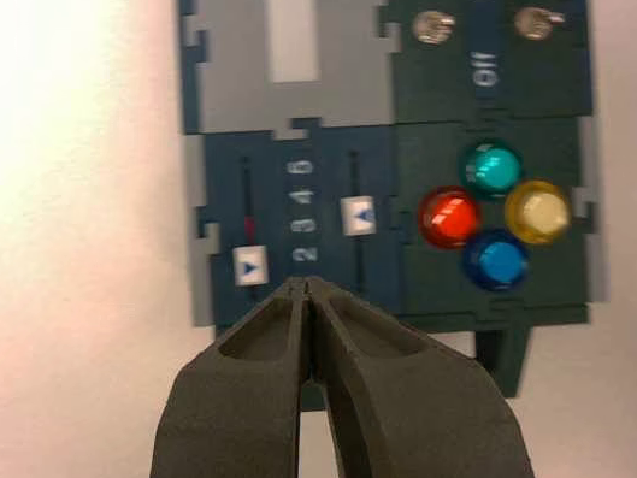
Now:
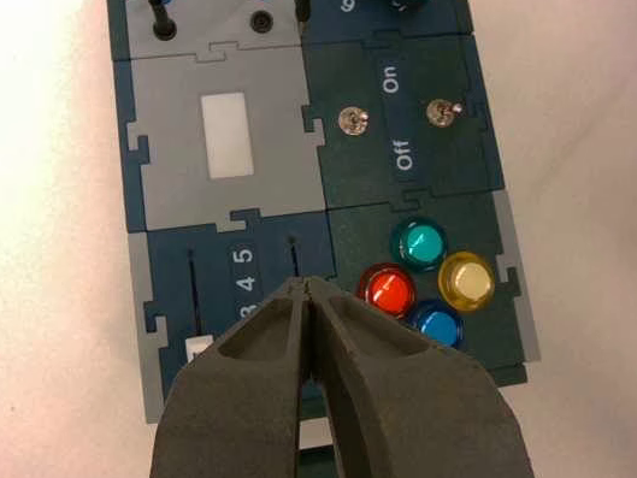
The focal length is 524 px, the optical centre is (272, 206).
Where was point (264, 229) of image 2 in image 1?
[325, 140]
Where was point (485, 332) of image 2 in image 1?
[552, 269]
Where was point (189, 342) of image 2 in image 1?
[240, 251]
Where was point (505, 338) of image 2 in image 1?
[571, 276]
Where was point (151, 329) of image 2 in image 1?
[201, 234]
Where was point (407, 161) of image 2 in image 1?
[488, 77]
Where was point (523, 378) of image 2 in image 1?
[586, 319]
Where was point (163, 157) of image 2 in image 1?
[222, 55]
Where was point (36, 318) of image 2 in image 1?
[88, 215]
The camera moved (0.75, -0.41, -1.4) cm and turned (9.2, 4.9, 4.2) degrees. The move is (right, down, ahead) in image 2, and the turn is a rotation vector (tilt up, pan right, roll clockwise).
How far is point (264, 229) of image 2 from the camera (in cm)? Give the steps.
Match in image 1: (325, 140)
Lens distortion: small
With the camera's turn undone = (325, 140) rotated by (-9.2, -4.9, -4.2) degrees = (278, 223)
Disparity in x = 278 - 264 = 14 px
Pixels from centre = 278 - 272 = 6 px
Depth = (focal length * move right - pixels from centre * move ahead) / disparity = (524 * 0.75 - 6 * (-1.4)) / 14 = (393 - (-8.4)) / 14 = 401.4 / 14 = 28.7 cm
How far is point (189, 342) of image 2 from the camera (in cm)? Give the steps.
Match in image 1: (240, 251)
Lens distortion: small
With the camera's turn undone = (240, 251) rotated by (-9.2, -4.9, -4.2) degrees = (200, 342)
Disparity in x = 200 - 189 = 11 px
Pixels from centre = 200 - 272 = -72 px
Depth = (focal length * move right - pixels from centre * move ahead) / disparity = (524 * 0.75 - (-72) * (-1.4)) / 11 = (393 - 100.8) / 11 = 292.2 / 11 = 26.6 cm
